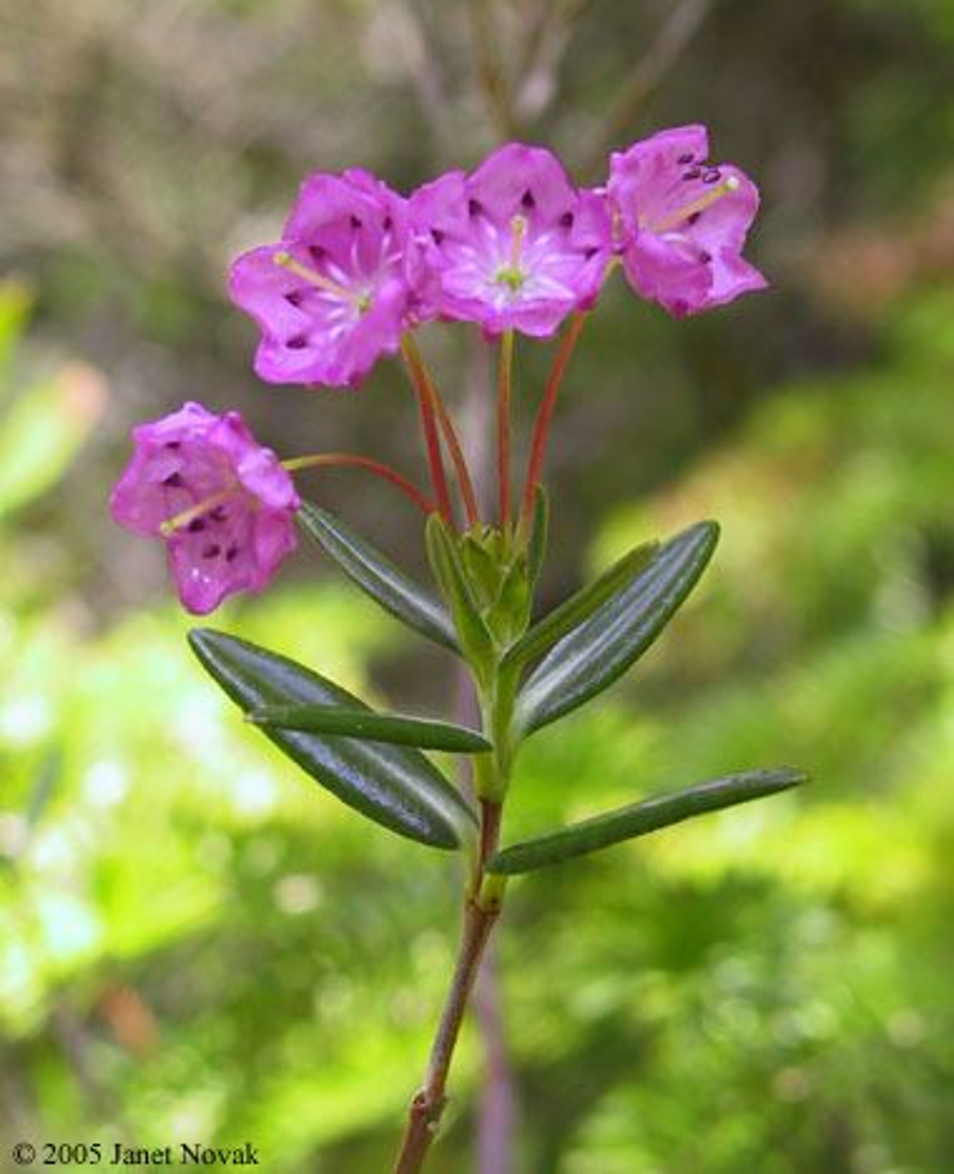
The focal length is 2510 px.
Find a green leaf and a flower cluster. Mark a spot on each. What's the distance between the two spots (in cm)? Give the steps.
Green leaf: at (641, 819), depth ≈ 20.7 cm
Flower cluster: at (405, 287), depth ≈ 21.0 cm
Difference across the image ≈ 4.8 cm
Depth difference = 21.0 - 20.7 = 0.3 cm
Total distance = √(difference across the image² + depth difference²) = √(4.8² + 0.3²) = 4.8 cm
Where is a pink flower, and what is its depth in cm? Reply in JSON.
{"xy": [330, 284], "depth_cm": 22.4}
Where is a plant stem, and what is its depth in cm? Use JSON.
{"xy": [548, 415], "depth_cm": 21.7}
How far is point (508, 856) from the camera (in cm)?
20.3
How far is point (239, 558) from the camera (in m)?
0.219
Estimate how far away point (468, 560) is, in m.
0.214
